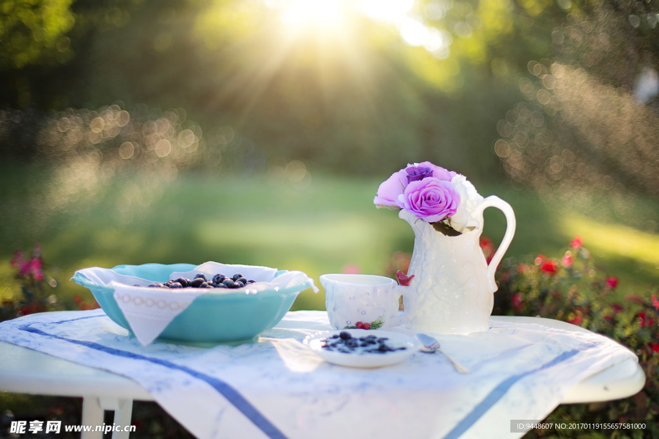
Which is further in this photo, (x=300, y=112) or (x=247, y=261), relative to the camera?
(x=300, y=112)

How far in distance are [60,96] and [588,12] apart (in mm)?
5988

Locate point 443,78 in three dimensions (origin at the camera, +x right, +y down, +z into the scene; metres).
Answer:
(1.77, -2.19, 8.34)

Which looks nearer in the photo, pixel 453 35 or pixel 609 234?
pixel 609 234

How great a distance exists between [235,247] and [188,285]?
165 inches

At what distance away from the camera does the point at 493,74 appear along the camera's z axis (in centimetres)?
840

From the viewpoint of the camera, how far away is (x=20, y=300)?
5.90 ft

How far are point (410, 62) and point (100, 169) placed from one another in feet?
16.9

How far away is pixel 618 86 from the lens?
512 cm

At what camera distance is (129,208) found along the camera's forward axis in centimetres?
530

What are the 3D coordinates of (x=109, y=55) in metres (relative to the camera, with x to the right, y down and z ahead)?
(-2.76, -2.06, 6.75)

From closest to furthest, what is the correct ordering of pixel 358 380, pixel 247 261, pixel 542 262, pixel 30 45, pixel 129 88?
1. pixel 358 380
2. pixel 542 262
3. pixel 247 261
4. pixel 30 45
5. pixel 129 88

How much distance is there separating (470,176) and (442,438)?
7233 millimetres

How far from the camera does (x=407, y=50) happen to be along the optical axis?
27.9 feet

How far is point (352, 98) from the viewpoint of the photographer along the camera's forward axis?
7859 mm

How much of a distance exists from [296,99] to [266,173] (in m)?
1.49

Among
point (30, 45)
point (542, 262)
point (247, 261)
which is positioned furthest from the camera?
point (30, 45)

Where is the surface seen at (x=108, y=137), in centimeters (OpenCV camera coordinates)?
(-223, -83, 543)

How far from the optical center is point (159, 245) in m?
5.00

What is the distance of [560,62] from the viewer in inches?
265

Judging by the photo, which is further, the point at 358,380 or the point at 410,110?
the point at 410,110

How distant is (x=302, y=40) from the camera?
7352 mm

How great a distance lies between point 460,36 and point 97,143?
5959mm
